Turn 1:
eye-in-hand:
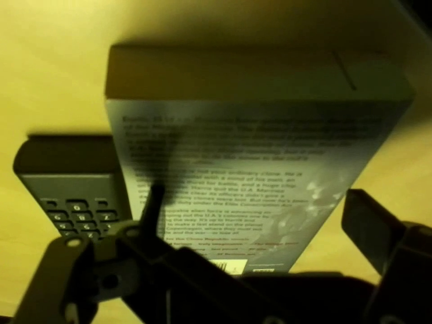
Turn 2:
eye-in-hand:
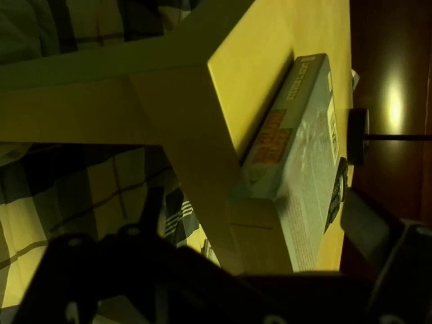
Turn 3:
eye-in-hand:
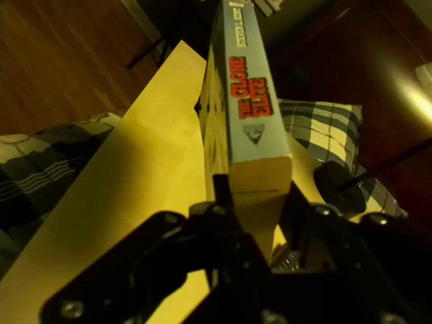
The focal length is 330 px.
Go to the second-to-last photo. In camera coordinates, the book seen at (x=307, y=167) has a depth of 21.0 centimetres.
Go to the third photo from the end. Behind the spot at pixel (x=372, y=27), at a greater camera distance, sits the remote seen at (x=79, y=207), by 4.4 centimetres.
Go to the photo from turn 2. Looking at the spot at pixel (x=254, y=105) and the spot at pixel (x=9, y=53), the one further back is the spot at pixel (x=9, y=53).
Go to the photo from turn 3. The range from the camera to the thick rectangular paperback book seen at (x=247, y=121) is 15.1 centimetres.
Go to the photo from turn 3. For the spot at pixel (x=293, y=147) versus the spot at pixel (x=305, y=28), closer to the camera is the spot at pixel (x=293, y=147).
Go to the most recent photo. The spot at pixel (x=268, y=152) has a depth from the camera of 14.0 centimetres.
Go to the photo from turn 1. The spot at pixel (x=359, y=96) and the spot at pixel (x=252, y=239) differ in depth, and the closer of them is the spot at pixel (x=359, y=96).
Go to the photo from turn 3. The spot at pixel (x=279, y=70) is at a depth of 183.0 centimetres.
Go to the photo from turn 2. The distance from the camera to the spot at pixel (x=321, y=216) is 25.2 centimetres.
